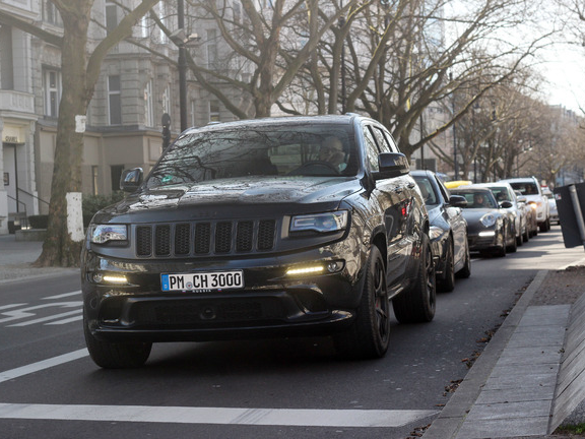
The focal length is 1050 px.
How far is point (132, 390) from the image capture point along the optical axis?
655 cm

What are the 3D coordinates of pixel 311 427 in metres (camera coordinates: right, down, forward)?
(0.09, 1.05, 5.30)

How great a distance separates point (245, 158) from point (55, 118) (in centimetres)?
3634

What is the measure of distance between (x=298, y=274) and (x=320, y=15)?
33811mm

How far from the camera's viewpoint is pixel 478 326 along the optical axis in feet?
30.6

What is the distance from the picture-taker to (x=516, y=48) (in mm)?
35662

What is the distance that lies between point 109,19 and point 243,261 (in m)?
43.3

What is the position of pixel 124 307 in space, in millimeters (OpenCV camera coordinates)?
(-1083, 566, 6757)

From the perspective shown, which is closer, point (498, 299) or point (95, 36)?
point (498, 299)

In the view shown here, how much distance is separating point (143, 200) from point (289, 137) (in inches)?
57.4

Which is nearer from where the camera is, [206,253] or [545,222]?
[206,253]

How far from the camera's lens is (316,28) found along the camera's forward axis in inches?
1239

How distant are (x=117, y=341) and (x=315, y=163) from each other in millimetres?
2060

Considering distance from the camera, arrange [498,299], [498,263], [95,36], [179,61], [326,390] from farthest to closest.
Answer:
[95,36]
[179,61]
[498,263]
[498,299]
[326,390]

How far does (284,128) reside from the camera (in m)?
8.27

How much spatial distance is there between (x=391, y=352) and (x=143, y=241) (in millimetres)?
2174

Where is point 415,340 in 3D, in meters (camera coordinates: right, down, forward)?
(0.99, 0.98, 8.45)

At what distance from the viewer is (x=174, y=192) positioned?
7.32 m

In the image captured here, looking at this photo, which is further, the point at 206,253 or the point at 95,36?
the point at 95,36

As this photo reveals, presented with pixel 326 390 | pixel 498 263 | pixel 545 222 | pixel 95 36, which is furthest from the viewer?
pixel 95 36

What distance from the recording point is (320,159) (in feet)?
26.0

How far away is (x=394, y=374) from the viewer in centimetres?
683

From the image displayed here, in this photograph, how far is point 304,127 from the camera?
8243mm
